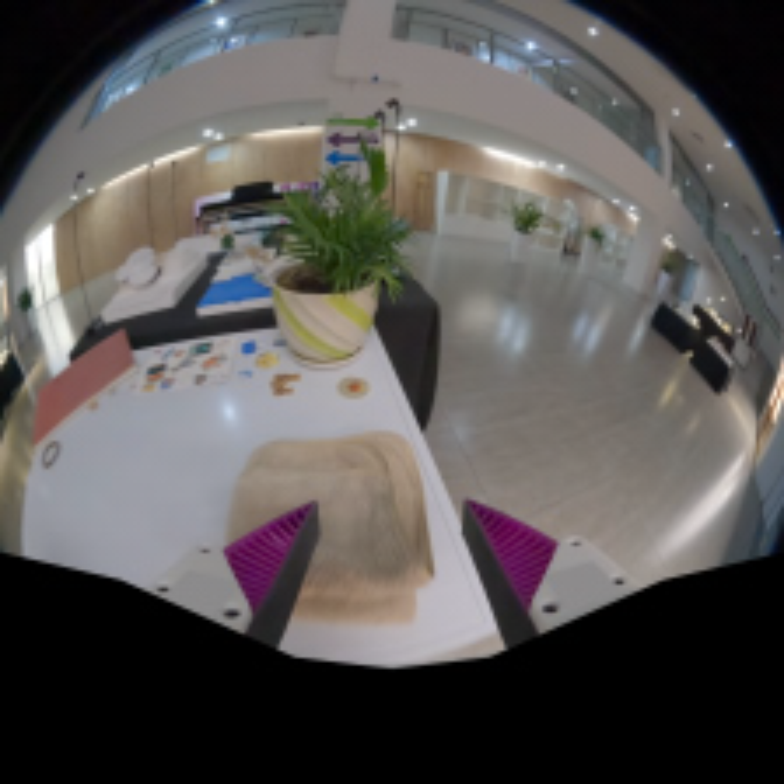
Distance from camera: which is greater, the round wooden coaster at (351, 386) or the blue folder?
The blue folder
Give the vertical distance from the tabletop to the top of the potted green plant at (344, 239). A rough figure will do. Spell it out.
Thirty-one centimetres
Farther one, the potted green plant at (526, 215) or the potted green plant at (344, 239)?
The potted green plant at (526, 215)
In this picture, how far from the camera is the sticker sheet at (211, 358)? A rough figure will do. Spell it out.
Fifty-one centimetres
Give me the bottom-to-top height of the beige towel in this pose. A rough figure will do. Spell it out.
Three centimetres
